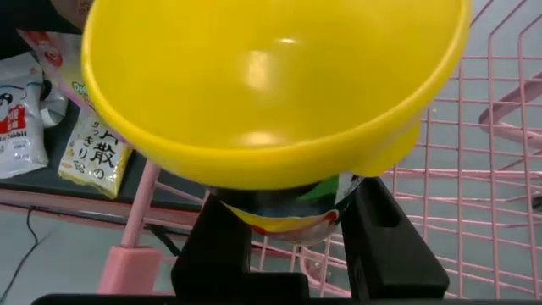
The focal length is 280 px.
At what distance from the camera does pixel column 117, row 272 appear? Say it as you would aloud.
five inches
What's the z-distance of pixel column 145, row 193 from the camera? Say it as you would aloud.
six inches
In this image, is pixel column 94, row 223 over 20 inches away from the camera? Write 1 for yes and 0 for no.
1
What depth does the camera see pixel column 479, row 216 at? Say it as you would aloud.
twenty-eight inches
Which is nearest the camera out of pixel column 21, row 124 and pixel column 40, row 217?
pixel column 21, row 124
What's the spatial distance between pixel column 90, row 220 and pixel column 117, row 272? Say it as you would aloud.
thirty-nine inches
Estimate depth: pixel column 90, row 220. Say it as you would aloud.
thirty-seven inches
